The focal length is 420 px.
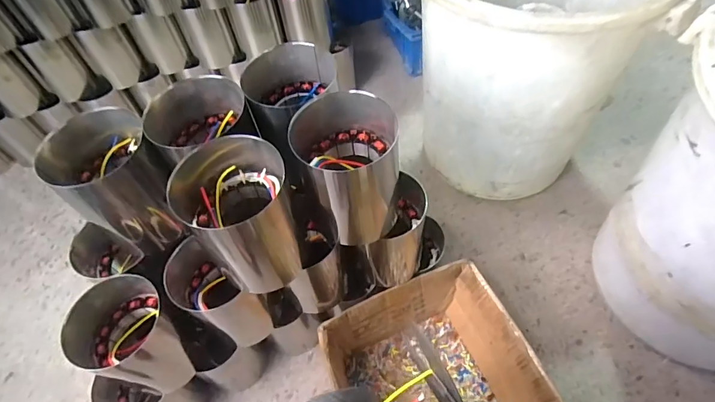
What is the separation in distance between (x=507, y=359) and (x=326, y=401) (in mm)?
427

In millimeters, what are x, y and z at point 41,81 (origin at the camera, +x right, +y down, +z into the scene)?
(-752, -283, 1007)

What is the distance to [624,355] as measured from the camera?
0.755m

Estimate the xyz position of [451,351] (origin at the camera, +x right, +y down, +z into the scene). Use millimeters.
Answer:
(170, 273, 767)

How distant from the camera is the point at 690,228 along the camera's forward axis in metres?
0.545

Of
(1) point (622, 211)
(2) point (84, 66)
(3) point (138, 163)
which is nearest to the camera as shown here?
(3) point (138, 163)

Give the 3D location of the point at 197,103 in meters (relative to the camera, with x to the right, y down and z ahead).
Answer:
(-0.213, -0.129, 0.563)

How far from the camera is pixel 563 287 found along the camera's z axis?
2.709 feet

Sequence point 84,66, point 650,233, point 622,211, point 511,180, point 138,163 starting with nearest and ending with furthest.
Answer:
1. point 138,163
2. point 650,233
3. point 622,211
4. point 511,180
5. point 84,66

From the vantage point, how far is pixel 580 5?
85.1 centimetres

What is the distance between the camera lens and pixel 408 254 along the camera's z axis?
674mm

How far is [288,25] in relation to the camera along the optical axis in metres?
1.006

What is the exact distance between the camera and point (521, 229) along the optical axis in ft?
3.024

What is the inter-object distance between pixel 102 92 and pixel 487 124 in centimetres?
93.2

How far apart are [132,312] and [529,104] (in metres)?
0.689

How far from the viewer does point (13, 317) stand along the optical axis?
894mm

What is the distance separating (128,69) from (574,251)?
3.644 feet

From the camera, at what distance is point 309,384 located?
2.540 feet

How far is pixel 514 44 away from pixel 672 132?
0.239m

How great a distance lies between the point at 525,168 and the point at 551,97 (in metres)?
0.194

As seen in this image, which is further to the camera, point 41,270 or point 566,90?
point 41,270

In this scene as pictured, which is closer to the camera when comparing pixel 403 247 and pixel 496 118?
pixel 403 247
